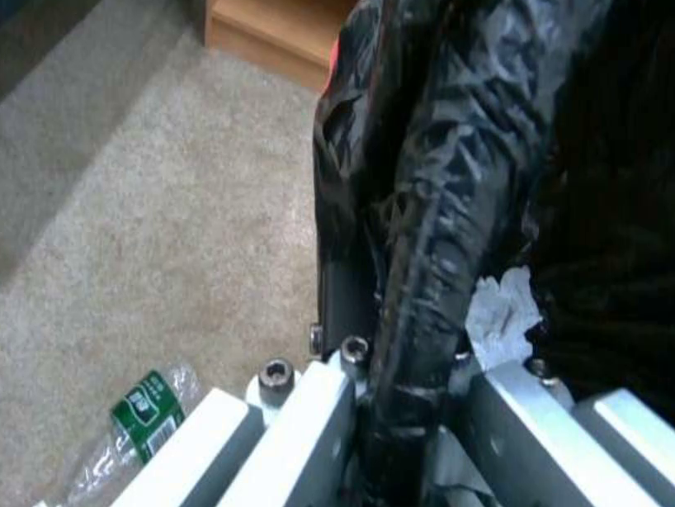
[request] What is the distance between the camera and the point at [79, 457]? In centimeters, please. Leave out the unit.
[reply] 40.4
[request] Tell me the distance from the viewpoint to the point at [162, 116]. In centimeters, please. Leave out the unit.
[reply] 71.5
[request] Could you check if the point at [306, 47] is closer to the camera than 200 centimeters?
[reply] yes
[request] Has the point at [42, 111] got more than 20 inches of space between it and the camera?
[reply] yes
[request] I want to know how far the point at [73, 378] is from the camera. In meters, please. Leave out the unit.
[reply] 0.470
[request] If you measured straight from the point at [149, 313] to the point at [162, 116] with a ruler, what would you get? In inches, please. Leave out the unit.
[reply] 12.1
